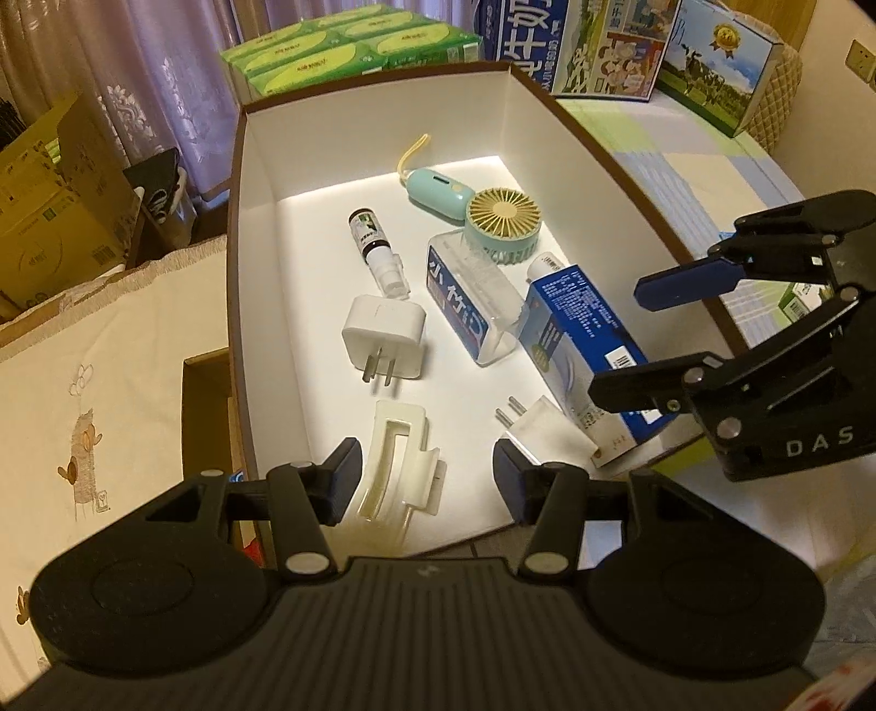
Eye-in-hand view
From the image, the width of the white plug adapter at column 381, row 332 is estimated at 5.0cm.
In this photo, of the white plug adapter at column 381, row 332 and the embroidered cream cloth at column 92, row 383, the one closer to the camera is the white plug adapter.
